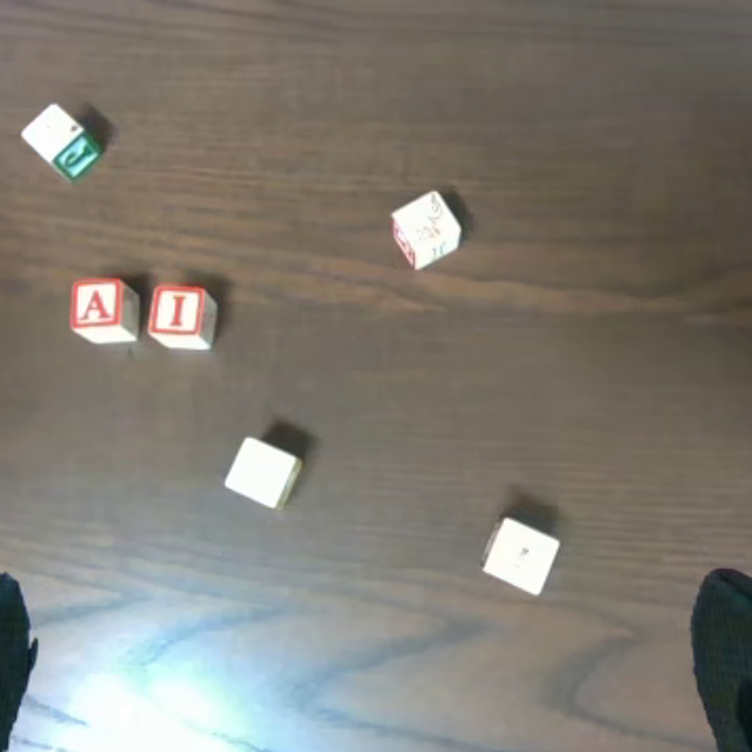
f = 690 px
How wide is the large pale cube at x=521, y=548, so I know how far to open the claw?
~0.033 metres.
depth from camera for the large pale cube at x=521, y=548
~0.356 metres.
